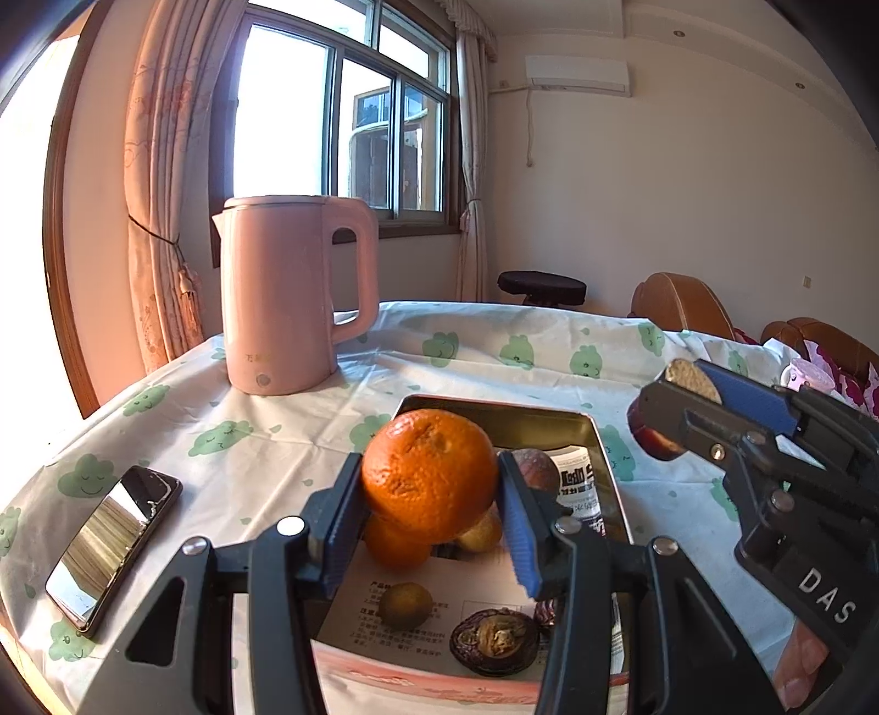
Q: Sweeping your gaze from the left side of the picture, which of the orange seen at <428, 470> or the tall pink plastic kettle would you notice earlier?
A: the tall pink plastic kettle
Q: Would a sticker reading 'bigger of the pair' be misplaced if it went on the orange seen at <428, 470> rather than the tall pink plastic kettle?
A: yes
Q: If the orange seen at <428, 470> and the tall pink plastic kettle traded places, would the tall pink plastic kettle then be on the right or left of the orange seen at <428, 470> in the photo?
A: right
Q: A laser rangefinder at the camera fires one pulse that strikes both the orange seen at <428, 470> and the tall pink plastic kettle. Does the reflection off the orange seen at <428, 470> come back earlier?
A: yes
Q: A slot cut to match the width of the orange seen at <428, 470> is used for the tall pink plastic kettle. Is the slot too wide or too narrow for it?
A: too narrow
